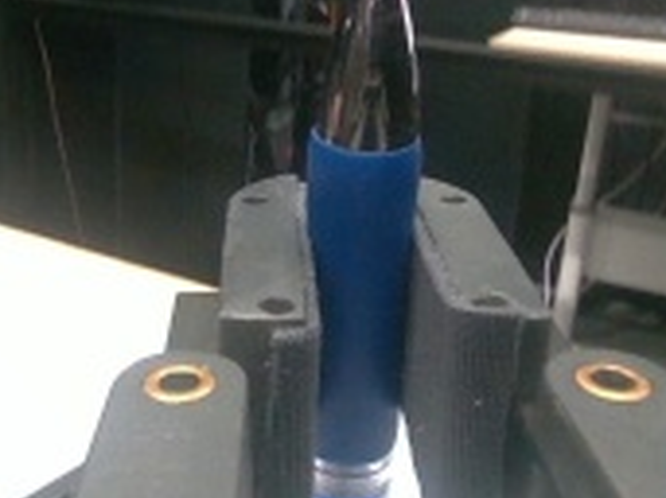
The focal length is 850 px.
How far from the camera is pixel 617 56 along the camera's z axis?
3.847 ft

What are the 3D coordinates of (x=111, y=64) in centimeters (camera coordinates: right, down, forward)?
(-38.4, -31.9, 141.2)

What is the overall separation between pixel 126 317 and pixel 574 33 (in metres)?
1.133

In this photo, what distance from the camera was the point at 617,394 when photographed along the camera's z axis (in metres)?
0.070

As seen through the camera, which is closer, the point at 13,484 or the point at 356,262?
the point at 356,262

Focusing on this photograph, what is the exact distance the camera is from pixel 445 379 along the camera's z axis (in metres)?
0.077

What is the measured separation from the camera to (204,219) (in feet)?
5.383

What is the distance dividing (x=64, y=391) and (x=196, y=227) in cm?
123.3

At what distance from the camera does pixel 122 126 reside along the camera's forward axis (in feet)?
4.832

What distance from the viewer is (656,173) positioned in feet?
6.425

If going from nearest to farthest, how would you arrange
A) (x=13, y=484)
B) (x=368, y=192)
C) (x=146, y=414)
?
1. (x=146, y=414)
2. (x=368, y=192)
3. (x=13, y=484)

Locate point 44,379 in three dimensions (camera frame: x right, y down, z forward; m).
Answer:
(-0.148, 0.067, 0.426)

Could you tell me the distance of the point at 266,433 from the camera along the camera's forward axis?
0.236 ft

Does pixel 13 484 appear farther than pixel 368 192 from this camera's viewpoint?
Yes

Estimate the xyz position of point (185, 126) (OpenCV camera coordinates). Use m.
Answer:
(-0.279, -0.230, 1.550)

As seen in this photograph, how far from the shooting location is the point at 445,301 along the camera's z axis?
7.5 cm

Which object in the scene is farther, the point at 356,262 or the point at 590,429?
the point at 356,262

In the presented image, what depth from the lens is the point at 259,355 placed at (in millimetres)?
71

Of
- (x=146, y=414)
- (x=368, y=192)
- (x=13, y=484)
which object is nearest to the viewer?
(x=146, y=414)

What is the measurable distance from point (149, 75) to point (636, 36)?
82.3 cm

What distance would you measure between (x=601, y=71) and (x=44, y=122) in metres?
0.939

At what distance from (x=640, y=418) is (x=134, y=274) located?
552mm

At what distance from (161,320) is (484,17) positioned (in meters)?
1.563
